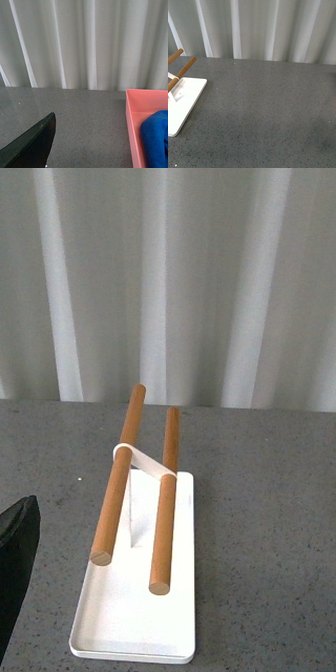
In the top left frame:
Operator: Quick one: gripper-relative move to the blue towel located at column 159, row 137, all three components? A rough figure will do.
Robot: Right: 14 centimetres, down: 22 centimetres, forward: 17 centimetres.
